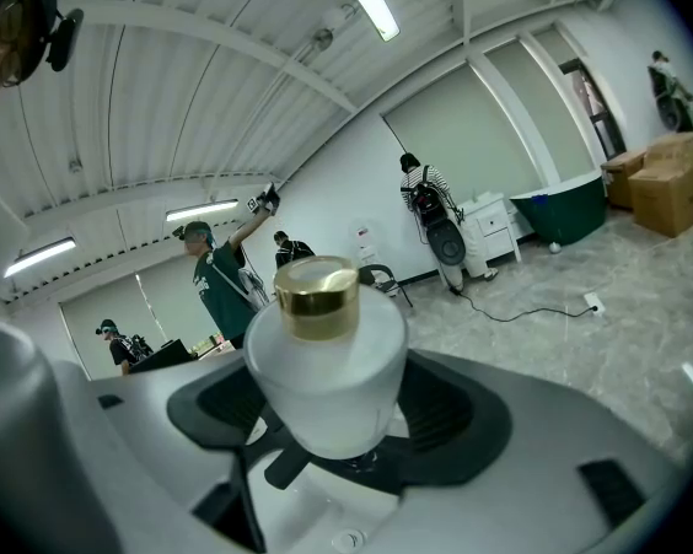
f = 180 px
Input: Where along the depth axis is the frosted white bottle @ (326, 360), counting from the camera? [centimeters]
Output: 6.5cm
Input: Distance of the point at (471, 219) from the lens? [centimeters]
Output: 178.2cm
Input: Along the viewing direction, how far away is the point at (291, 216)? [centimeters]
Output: 343.9cm
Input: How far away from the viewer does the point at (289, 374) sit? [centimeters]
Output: 6.4cm
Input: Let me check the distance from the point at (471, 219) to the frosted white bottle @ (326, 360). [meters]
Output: 2.297m
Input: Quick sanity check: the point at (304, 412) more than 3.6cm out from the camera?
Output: Yes
